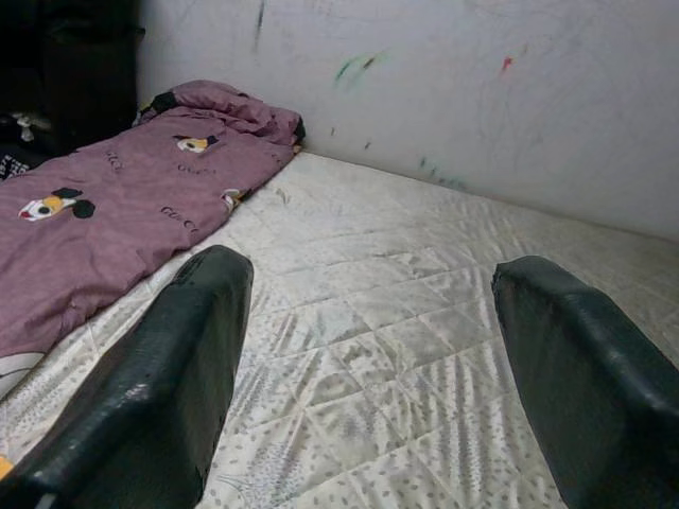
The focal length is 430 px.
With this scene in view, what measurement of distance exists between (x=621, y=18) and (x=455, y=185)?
1.823 ft

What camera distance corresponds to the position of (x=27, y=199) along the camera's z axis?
78.7cm

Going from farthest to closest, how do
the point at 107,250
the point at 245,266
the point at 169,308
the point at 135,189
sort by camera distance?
the point at 135,189
the point at 107,250
the point at 245,266
the point at 169,308

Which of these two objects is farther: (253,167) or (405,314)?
(253,167)

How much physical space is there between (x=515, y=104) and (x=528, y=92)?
43 mm

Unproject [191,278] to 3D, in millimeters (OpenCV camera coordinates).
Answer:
(-27, 5, 80)

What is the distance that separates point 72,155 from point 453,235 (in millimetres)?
872

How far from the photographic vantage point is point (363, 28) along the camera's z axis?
1180mm

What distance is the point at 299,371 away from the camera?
0.574 metres

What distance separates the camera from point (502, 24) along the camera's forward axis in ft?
3.656

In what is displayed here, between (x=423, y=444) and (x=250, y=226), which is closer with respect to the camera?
(x=423, y=444)

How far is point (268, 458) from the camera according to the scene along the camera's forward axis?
462 mm

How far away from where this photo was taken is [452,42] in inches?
45.45

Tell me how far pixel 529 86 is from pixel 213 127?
2.871ft

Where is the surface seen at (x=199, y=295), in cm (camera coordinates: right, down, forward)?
(-2.3, 0.8, 7.3)

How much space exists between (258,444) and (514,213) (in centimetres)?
98.3

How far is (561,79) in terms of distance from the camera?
1138mm

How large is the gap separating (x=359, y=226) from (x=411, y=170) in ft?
1.413

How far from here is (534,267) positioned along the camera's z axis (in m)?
0.093

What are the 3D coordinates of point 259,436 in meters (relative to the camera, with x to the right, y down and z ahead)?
(-0.088, 0.209, 0.482)

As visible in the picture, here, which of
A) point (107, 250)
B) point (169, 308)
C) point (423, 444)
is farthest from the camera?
point (107, 250)

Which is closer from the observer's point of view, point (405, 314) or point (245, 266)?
point (245, 266)

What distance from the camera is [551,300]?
78mm
